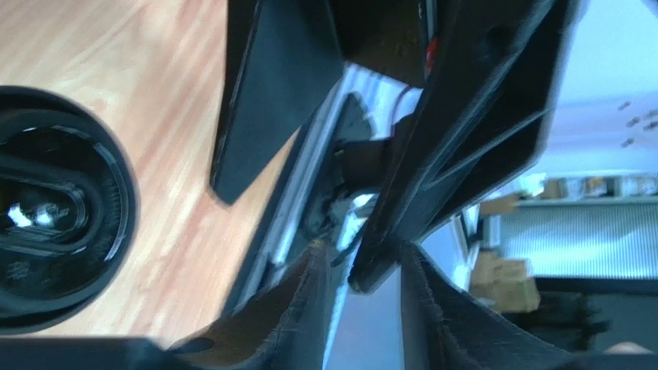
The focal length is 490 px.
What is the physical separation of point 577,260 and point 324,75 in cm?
441.0

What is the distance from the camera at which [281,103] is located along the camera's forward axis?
0.174 metres

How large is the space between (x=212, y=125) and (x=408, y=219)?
29.5 centimetres

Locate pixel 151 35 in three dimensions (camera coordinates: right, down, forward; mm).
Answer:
(-125, -106, 360)

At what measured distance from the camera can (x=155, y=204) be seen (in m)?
0.354

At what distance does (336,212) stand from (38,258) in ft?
1.280

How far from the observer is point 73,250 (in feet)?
0.610

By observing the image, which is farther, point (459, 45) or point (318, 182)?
point (318, 182)

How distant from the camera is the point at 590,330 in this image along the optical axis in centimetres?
407.5

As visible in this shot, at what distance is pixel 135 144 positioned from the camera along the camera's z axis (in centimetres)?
34.3

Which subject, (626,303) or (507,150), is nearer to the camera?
(507,150)

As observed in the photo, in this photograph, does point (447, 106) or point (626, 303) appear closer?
point (447, 106)

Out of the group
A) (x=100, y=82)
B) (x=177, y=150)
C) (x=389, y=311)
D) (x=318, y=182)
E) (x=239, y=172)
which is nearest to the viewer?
(x=239, y=172)

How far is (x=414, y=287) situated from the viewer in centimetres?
10.4

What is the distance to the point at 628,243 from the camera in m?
3.874

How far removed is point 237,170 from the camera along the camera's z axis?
17.3 cm

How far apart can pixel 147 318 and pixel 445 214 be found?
0.843ft

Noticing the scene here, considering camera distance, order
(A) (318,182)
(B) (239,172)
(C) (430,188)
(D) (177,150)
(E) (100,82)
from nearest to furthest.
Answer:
(C) (430,188), (B) (239,172), (E) (100,82), (D) (177,150), (A) (318,182)

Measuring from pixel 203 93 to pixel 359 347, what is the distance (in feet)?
1.168

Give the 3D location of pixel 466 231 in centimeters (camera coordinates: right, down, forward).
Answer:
(28.9, 9.9, 101.4)

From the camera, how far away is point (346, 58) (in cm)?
19.4

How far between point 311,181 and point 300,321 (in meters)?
0.432

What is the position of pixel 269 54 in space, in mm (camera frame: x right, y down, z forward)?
(-19, -41, 159)
